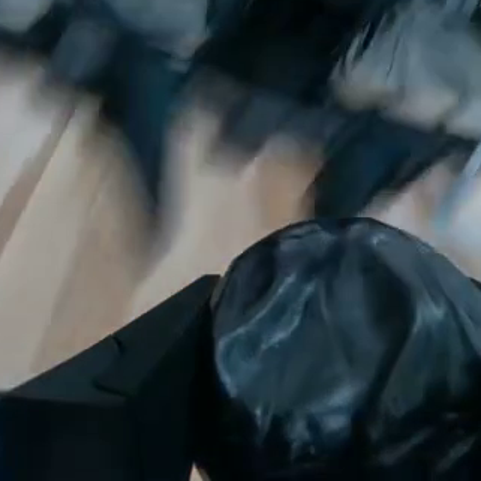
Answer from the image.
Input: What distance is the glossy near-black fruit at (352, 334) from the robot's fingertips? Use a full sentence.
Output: Measured at the fingertips, my distance to the glossy near-black fruit at (352, 334) is 3.3 centimeters.
